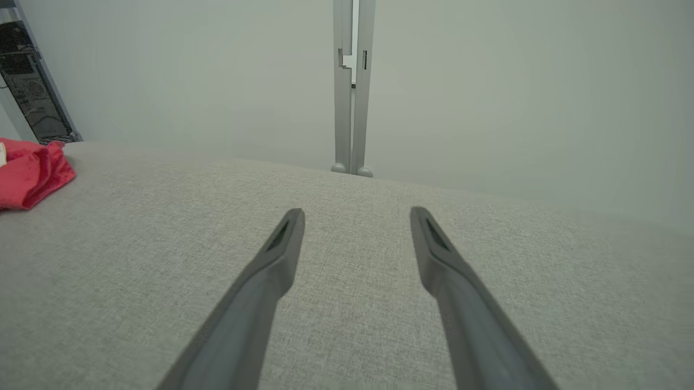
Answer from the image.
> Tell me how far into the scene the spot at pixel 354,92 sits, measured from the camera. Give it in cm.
58.9
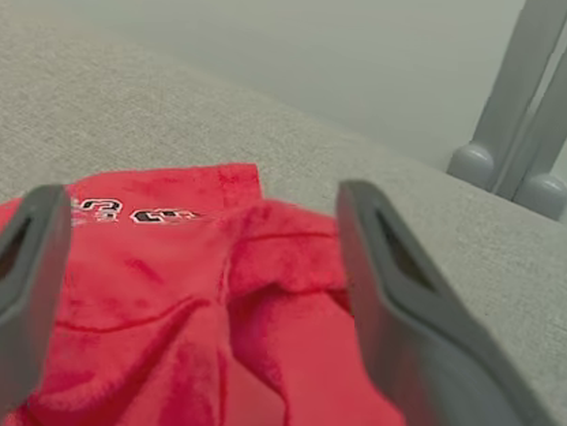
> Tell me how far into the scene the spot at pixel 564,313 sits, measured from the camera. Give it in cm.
31.8
